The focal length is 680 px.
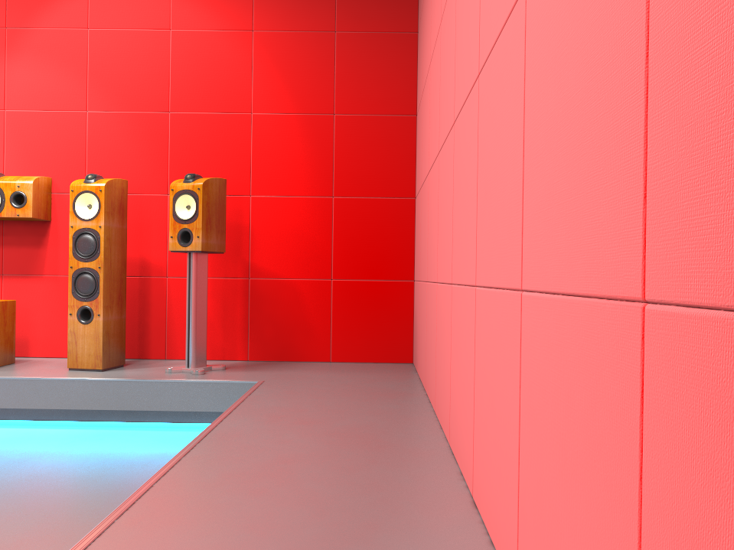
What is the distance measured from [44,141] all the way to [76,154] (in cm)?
21

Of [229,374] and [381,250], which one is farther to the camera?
[381,250]

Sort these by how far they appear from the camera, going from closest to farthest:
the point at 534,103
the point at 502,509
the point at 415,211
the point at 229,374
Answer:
the point at 534,103
the point at 502,509
the point at 229,374
the point at 415,211

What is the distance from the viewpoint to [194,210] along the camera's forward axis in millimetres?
3553

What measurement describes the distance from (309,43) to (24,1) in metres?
1.75

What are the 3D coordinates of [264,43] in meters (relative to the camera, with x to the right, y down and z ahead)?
(-0.62, -1.40, 4.11)

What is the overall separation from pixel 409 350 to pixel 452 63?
2235mm

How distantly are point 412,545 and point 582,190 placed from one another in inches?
32.9

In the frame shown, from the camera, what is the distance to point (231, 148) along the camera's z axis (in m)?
4.11

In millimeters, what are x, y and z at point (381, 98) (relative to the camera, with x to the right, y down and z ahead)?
(88, -1067, 4101)

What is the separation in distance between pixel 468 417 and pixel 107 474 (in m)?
1.60

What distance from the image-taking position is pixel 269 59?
13.5ft

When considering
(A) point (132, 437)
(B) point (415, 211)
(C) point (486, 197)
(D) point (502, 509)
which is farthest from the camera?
(B) point (415, 211)

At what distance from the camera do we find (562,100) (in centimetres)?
87

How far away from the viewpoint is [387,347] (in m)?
4.10

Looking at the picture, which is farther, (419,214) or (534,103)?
(419,214)

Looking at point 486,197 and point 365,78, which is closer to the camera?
point 486,197

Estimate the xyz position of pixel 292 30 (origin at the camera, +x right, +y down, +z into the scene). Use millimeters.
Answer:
(-449, -1476, 4111)

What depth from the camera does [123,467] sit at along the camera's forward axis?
2.70m

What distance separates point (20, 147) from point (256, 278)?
1640 millimetres

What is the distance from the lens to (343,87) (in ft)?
13.5

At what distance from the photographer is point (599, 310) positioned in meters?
0.71

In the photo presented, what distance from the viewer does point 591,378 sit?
74 centimetres
